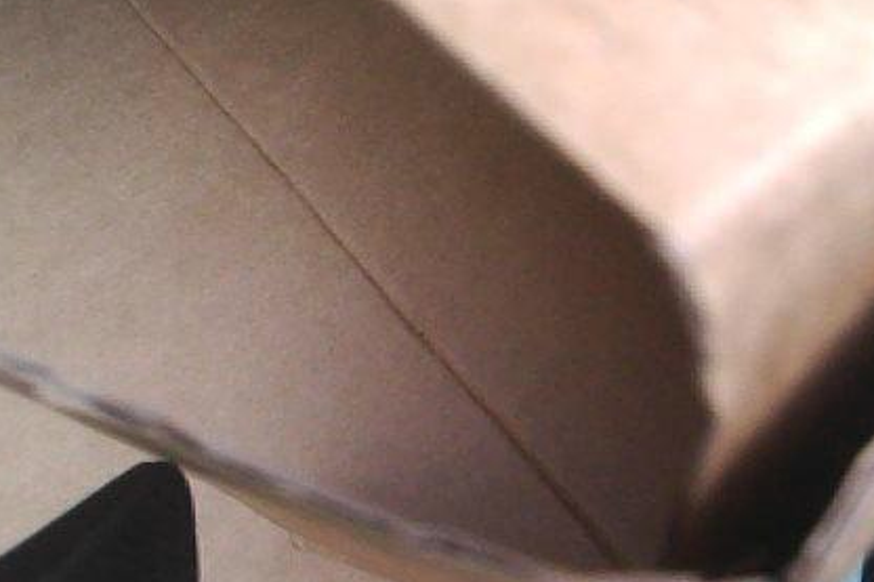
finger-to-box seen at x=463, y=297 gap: 0.134 metres
